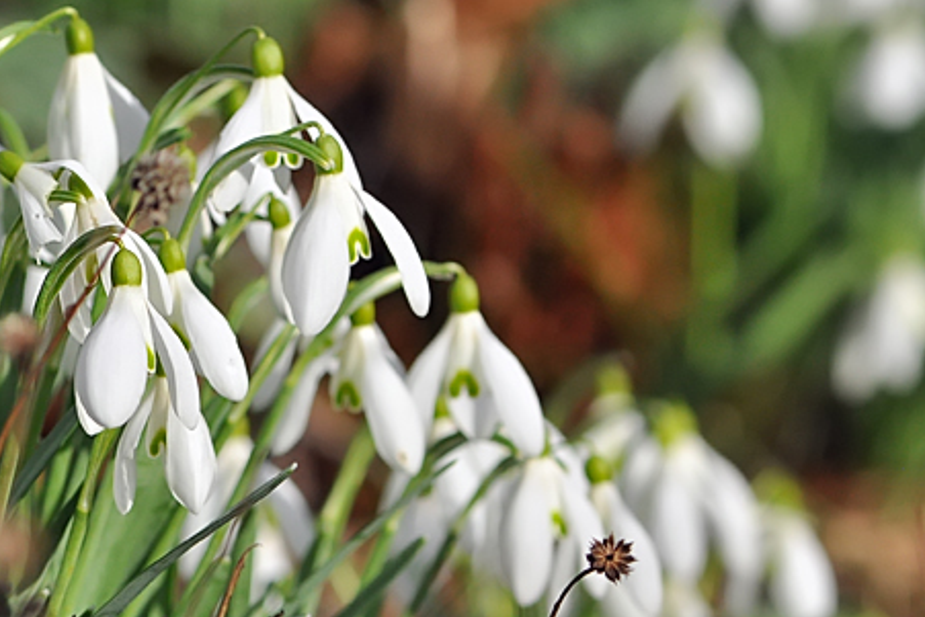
[INFO] the white petal seen at (318, 259) depth from viewpoint: 0.343m
[INFO] the snowdrop flower seen at (343, 247) depth from viewpoint: 0.343m
[INFO] the green stem seen at (64, 572) depth from viewpoint: 0.366m
[INFO] the surface at (519, 548) depth from viewpoint: 0.403m
[INFO] the surface at (148, 208) depth from viewpoint: 0.373m
[INFO] the surface at (304, 279) depth from viewpoint: 0.344m
[INFO] the surface at (171, 601) camera range: 0.402m
